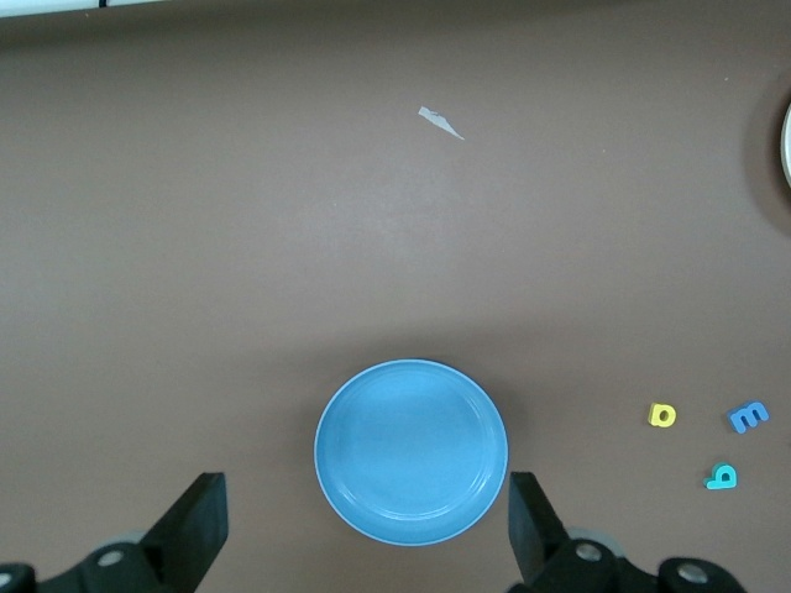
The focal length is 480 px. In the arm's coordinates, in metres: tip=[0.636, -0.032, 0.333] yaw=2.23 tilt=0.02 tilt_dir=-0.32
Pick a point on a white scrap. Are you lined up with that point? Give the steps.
White scrap: pixel (433, 116)
Where the gripper would land: (394, 329)
Offset right in the image ≈ 0.042 m
Offset up in the image ≈ 0.216 m
Image right, in the arm's axes = (cos(yaw), sin(yaw)) = (cos(2.23), sin(2.23)) = (-0.612, 0.790)
Image up, in the arm's axes = (-sin(yaw), cos(yaw)) = (-0.790, -0.612)
Move = offset right * image right + offset up * image up = 0.042 * (-0.612, 0.790) + 0.216 * (-0.790, -0.612) = (-0.196, -0.099) m
Goal = tip + move = (0.636, -0.032) + (-0.196, -0.099) = (0.440, -0.131) m
Distance to move = sqrt((-0.196)^2 + (-0.099)^2) = 0.220 m
Lined up (within 0.02 m)? 0.220 >= 0.02, so no
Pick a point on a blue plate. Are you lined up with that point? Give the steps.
Blue plate: pixel (410, 454)
Where the gripper would land: (394, 329)
Offset right in the image ≈ 0.014 m
Offset up in the image ≈ -0.132 m
Image right, in the arm's axes = (cos(yaw), sin(yaw)) = (cos(2.23), sin(2.23)) = (-0.612, 0.790)
Image up, in the arm's axes = (-sin(yaw), cos(yaw)) = (-0.790, -0.612)
Move = offset right * image right + offset up * image up = 0.014 * (-0.612, 0.790) + (-0.132) * (-0.790, -0.612) = (0.096, 0.092) m
Goal = tip + move = (0.636, -0.032) + (0.096, 0.092) = (0.732, 0.060) m
Distance to move = sqrt(0.096^2 + 0.092^2) = 0.133 m
Lined up (within 0.02 m)? 0.133 >= 0.02, so no
